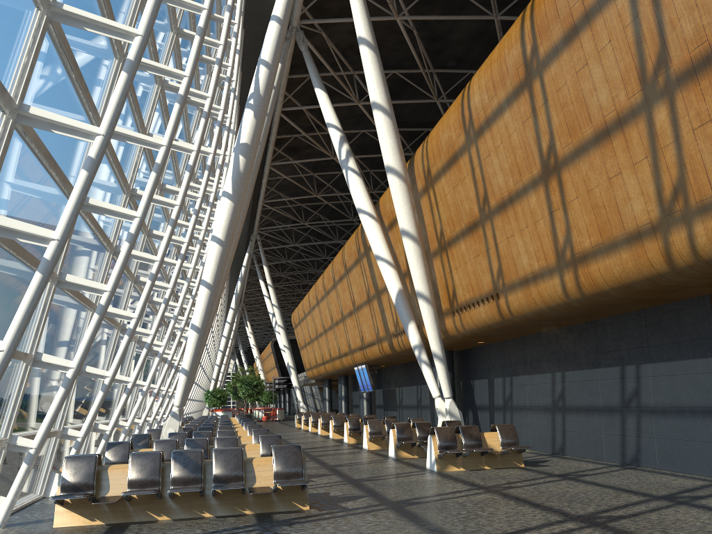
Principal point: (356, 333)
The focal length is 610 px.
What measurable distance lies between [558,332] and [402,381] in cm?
1338

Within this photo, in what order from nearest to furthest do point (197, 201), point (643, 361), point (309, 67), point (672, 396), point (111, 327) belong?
point (672, 396), point (643, 361), point (111, 327), point (197, 201), point (309, 67)

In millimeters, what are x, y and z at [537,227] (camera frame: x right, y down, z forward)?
(3403, -1994, 11474)

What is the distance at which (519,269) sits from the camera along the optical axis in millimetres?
12515

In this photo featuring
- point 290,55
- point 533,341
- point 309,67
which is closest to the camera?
point 533,341

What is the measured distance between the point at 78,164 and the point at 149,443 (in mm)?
7374

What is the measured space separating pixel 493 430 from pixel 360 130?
26753 mm

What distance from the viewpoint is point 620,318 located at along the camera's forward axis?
491 inches

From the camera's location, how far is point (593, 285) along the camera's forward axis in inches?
410

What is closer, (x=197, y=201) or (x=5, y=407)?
(x=5, y=407)

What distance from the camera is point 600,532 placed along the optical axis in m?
6.49

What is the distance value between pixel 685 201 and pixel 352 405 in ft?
103

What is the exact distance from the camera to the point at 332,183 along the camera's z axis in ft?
149

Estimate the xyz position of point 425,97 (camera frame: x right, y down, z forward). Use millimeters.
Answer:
(3778, -12879, 33471)

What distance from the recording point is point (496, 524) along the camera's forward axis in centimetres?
704

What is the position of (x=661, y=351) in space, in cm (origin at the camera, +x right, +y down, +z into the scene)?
(564, 33, 1132)

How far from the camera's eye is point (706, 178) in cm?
764

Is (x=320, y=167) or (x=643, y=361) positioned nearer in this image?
(x=643, y=361)

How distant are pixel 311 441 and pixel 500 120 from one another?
1448 cm

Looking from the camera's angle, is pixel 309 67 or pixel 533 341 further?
pixel 309 67

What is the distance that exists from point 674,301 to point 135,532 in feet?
31.2

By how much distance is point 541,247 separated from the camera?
11522 millimetres

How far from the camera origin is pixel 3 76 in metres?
5.60
